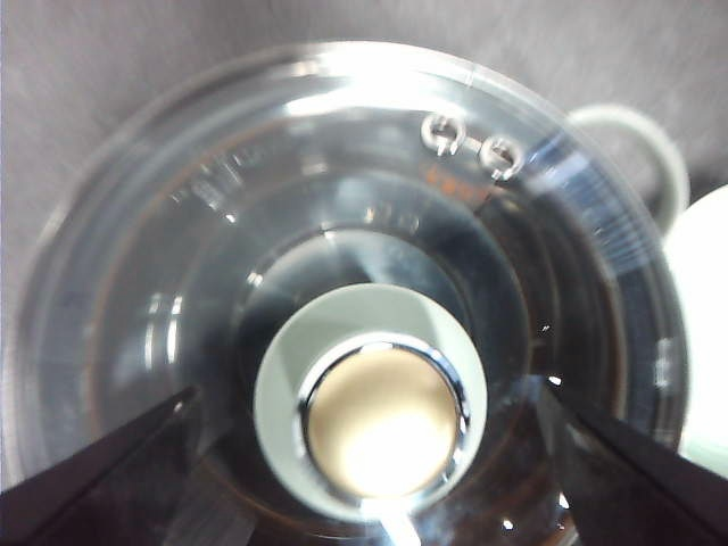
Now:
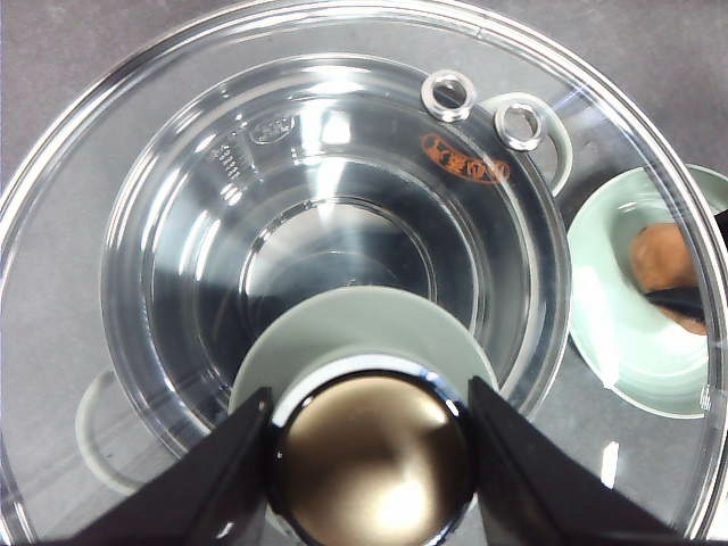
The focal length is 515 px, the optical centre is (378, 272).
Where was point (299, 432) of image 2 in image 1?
moved
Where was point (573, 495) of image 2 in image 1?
on the gripper
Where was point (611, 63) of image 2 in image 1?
[710, 33]
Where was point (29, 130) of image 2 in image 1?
out of view
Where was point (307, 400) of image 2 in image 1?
moved
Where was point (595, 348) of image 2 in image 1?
hidden
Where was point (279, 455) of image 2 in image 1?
on the gripper
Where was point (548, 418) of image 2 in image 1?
hidden
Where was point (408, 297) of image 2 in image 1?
moved
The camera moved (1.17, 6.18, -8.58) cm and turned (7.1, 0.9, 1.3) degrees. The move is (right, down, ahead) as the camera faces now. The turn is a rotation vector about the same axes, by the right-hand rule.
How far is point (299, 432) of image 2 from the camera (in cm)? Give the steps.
In image 1: it moved, so can't triangulate
Depth by eye: about 10.5 cm
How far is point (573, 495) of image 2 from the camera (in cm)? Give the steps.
In image 1: it moves with the camera, so can't triangulate
Depth by eye: about 7.8 cm
